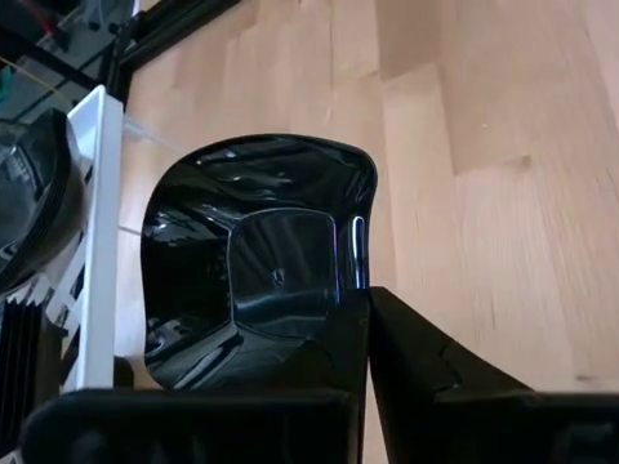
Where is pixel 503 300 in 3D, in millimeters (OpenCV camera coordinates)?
(111, 40, 233)

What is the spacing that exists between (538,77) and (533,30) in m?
0.04

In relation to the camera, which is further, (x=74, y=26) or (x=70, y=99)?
(x=74, y=26)

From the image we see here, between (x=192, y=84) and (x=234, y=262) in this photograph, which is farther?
(x=192, y=84)

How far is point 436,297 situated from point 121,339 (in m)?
0.32

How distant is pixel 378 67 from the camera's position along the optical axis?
34.3cm

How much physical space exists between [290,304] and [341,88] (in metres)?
0.28

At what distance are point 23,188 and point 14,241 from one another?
32 millimetres

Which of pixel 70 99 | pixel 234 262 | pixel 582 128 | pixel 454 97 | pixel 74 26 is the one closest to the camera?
pixel 234 262

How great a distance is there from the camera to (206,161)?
0.14 metres

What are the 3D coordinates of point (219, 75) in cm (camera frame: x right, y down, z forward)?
(-10.1, -17.8, 48.0)

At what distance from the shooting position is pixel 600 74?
239mm

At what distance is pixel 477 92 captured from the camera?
0.28 metres

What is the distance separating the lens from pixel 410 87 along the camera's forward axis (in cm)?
31.8

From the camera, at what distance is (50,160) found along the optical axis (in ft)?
0.71

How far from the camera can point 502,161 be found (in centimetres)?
25.8

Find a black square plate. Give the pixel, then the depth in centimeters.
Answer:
(252, 263), 13.3 centimeters

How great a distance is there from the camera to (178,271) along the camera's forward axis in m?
0.14
